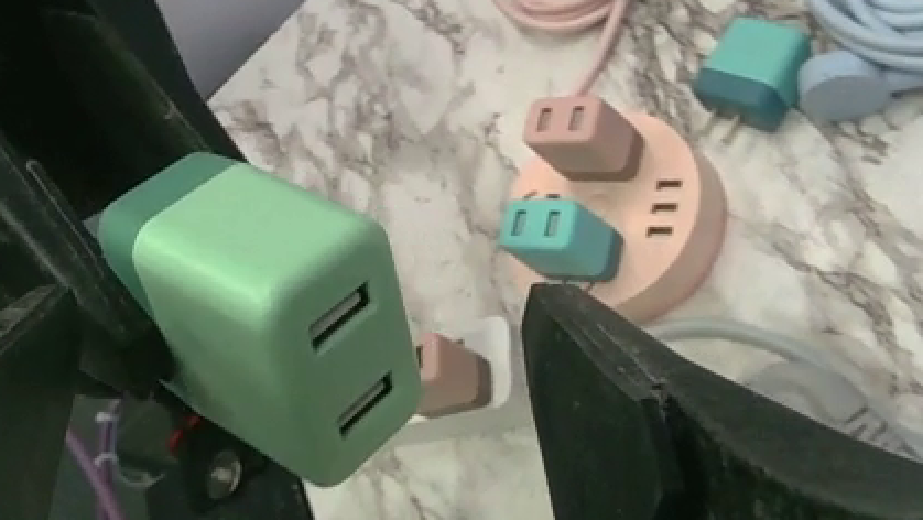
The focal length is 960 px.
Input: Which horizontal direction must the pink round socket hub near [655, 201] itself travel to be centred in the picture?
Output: left
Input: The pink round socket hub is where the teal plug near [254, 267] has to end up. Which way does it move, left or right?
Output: right
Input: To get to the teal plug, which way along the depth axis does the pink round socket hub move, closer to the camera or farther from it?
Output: closer
